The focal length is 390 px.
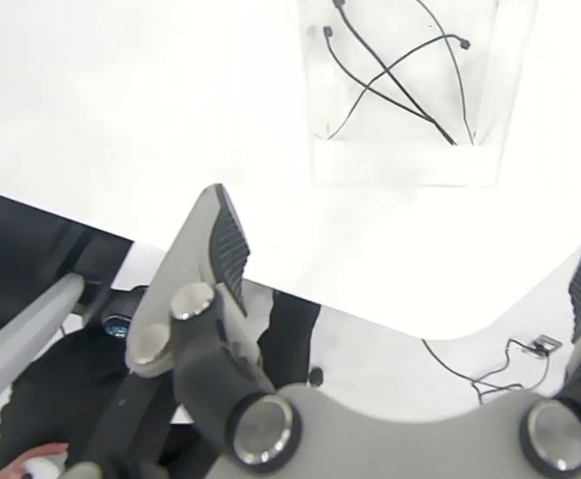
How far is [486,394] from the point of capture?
5.227ft

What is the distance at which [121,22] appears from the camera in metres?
0.199

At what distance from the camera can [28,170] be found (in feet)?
0.891

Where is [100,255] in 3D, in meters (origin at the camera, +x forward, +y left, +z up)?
(0.830, 0.307, -0.011)

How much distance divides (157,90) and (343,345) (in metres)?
1.366

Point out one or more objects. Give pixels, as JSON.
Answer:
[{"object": "clear tray", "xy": [511, 79]}]

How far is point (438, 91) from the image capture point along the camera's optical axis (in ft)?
0.612

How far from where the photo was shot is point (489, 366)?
57.65 inches

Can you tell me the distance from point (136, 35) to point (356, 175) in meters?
0.132

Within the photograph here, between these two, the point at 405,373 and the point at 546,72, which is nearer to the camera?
the point at 546,72

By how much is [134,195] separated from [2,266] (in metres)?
0.554

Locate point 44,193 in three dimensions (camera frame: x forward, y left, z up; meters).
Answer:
(0.282, 0.136, 0.033)

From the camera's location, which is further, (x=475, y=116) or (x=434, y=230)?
(x=434, y=230)

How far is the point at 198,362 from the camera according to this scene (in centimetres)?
8.5

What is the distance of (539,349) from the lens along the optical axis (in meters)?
1.364

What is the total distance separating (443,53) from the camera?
0.563 feet

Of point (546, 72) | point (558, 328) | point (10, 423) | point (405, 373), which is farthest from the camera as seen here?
point (405, 373)

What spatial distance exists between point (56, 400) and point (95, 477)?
0.814 metres
